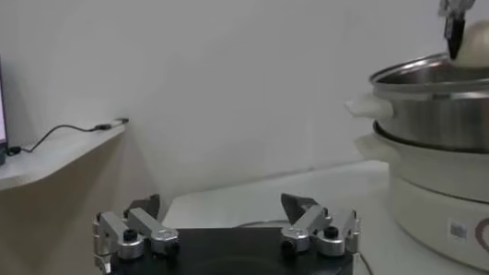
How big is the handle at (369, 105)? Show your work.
Actual span ≈ 6.4 cm
Edge pixels: (344, 103), (392, 108)
Span in the image = √((392 - 344)² + (108 - 103)²) = 48 px
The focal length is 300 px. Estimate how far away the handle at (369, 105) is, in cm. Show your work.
Distance from the camera = focal length · actual span / span in the image = 300 · 6.4 / 48 = 40.0 cm
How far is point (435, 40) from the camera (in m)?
0.612
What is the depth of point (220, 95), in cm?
70.7
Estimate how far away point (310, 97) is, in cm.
67.6
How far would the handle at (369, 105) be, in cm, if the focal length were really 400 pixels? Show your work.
Distance from the camera = focal length · actual span / span in the image = 400 · 6.4 / 48 = 53.3 cm
